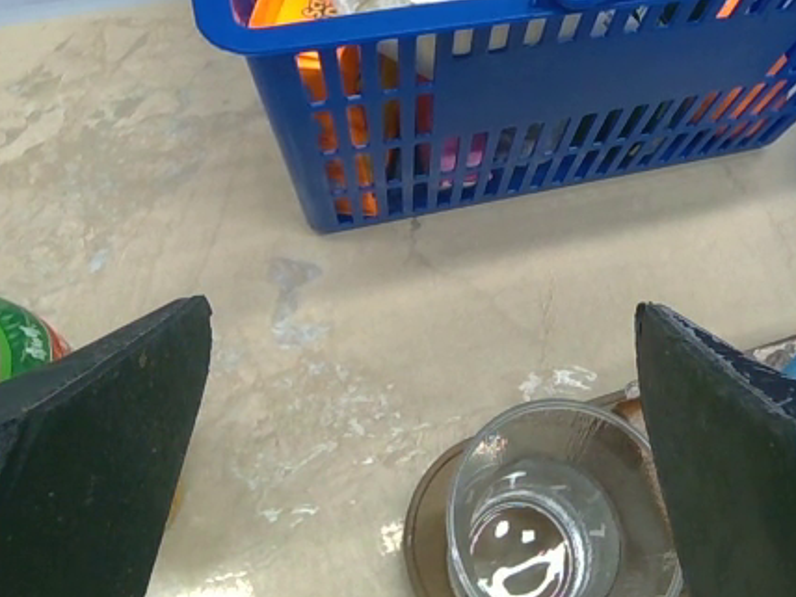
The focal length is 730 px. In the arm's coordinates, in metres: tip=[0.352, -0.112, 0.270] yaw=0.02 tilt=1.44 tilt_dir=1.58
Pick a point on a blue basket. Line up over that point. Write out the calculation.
Blue basket: pixel (597, 82)
Going straight down, the gripper lands at: (402, 527)
Error right in the image: about 0.089 m
Error up in the image: about 0.188 m
Image right, in the arm's axes = (cos(yaw), sin(yaw)) = (cos(0.02), sin(0.02)) = (1.000, 0.020)
Image up, in the arm's axes = (-sin(yaw), cos(yaw)) = (-0.020, 1.000)
Move = error right * image right + error up * image up = 0.089 * (1.000, 0.020) + 0.188 * (-0.020, 1.000) = (0.085, 0.190) m
Target = tip + move = (0.352, -0.112) + (0.085, 0.190) = (0.437, 0.078) m
Distance to move = sqrt(0.085^2 + 0.190^2) = 0.208 m
Lined up already (within 0.02 m)? 0.208 >= 0.02, so no
